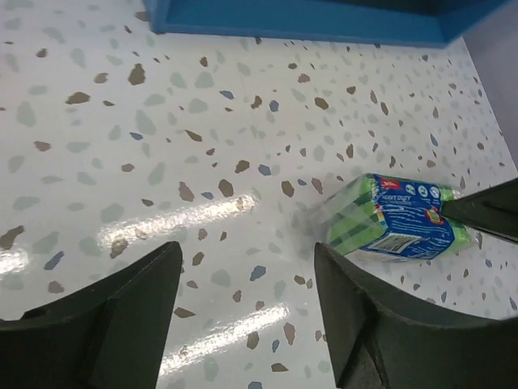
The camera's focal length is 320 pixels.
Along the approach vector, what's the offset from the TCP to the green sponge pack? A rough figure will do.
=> 8 cm.
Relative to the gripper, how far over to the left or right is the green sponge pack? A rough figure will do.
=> Right by 11 cm.
